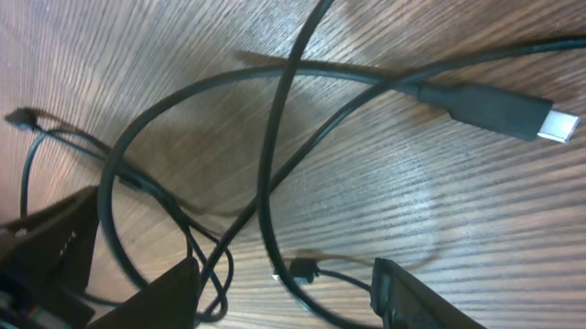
So how far away from us is point (515, 49) in this picture in cm? Roughly is fine. Reply in plain English. Answer: Depth: 8 cm.
What depth would a depth sensor at the camera report for point (276, 48) in cm? Roughly is fine. Reply in plain English. Answer: It's roughly 12 cm from the lens.
Which is nearest the camera out of point (61, 147) and point (309, 246)? Reply in plain English. Answer: Point (309, 246), I think.
Please tell me the depth of point (30, 49) as seen from the camera. Answer in cm. Roughly is fine. Reply in plain English. Answer: I'd say 19 cm.
distance from camera to point (423, 124) in cm? Roughly is fine. Reply in plain English. Answer: Roughly 11 cm.
